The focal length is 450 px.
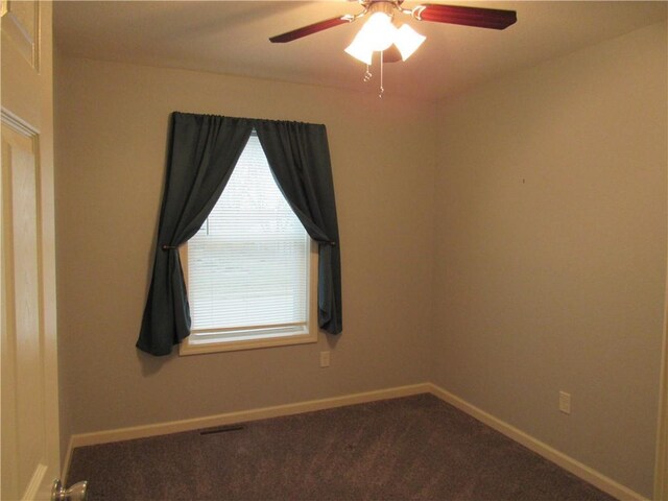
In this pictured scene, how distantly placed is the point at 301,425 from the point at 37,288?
9.05 feet

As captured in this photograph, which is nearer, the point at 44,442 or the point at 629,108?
the point at 44,442

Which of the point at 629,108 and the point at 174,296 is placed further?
the point at 174,296

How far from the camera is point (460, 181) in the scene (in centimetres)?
356

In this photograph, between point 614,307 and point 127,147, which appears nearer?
point 614,307

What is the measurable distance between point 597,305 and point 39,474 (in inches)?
105

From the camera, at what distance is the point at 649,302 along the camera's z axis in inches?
90.3

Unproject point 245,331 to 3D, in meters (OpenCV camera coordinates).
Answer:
(-0.67, 0.61, 3.40)

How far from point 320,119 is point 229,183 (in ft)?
2.84

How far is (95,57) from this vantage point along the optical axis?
2.82 m

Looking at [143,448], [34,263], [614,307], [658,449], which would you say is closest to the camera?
[34,263]

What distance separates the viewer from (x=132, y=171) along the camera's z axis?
2.98 metres

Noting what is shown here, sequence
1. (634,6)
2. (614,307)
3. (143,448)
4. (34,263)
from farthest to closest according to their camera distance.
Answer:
1. (143,448)
2. (614,307)
3. (634,6)
4. (34,263)

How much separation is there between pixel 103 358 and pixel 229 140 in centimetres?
171

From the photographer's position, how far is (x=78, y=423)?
2955 mm

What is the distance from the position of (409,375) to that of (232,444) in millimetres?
1637

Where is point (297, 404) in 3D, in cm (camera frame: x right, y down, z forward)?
(-28, 121, 351)

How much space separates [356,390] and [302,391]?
0.48m

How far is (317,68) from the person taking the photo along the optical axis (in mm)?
2996

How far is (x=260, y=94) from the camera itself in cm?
326

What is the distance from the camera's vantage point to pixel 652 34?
2248 millimetres

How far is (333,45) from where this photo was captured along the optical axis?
2584mm

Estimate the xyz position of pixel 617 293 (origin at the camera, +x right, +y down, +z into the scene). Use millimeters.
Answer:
(1545, 236, 2441)
